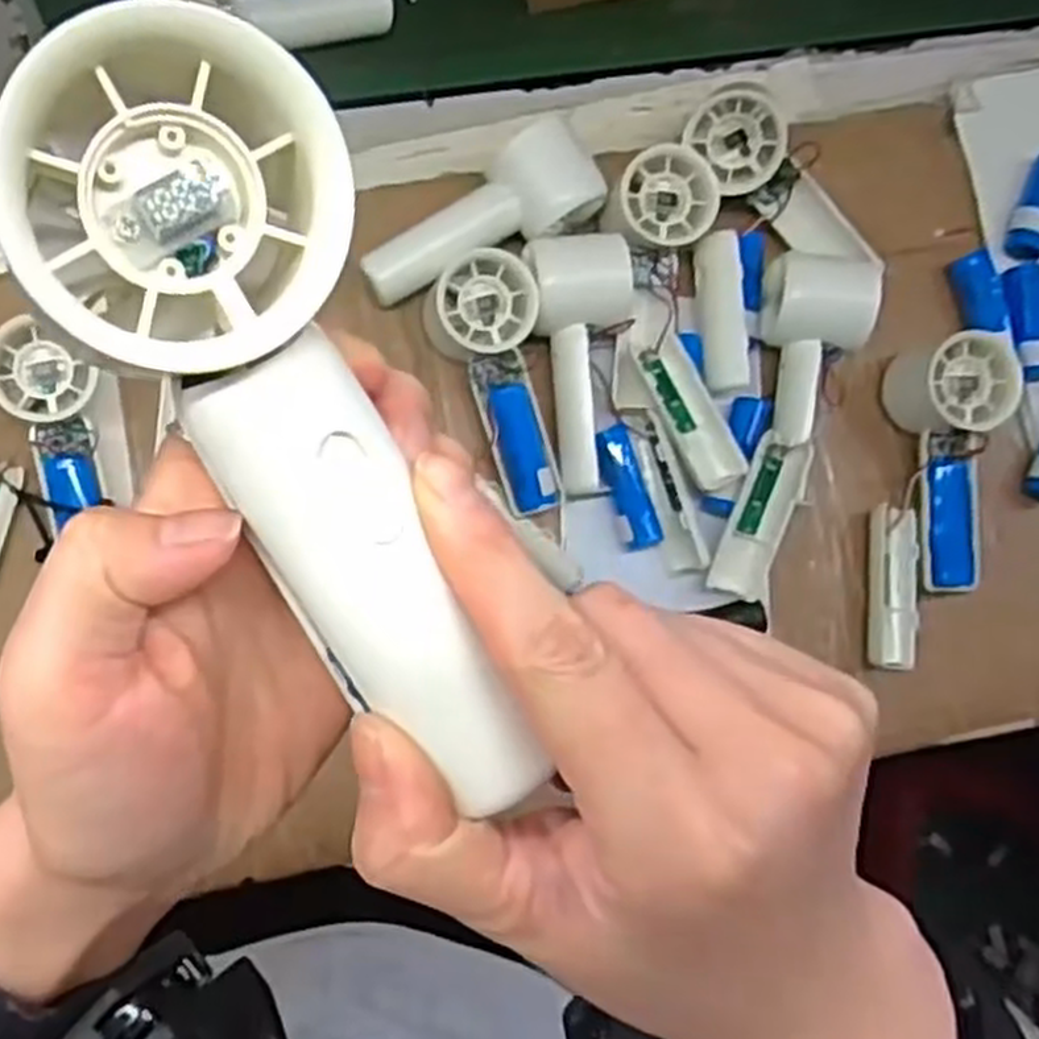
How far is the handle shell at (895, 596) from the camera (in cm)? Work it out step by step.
Edge pixels: (895, 506), (891, 670)
Actual size ≈ 9.9 cm
Apparent size = √((895 - 891)² + (670 - 506)²) = 164 px
Focal length ≈ 1030 px
Distance from the camera = focal length · actual size / apparent size = 1030 · 9.9 / 164 = 62.2 cm
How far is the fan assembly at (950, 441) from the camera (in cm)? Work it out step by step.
Edge pixels: (916, 351), (969, 592)
Actual size ≈ 14.6 cm
Apparent size = √((969 - 916)² + (592 - 351)²) = 247 px
Distance from the camera = focal length · actual size / apparent size = 1030 · 14.6 / 247 = 60.9 cm
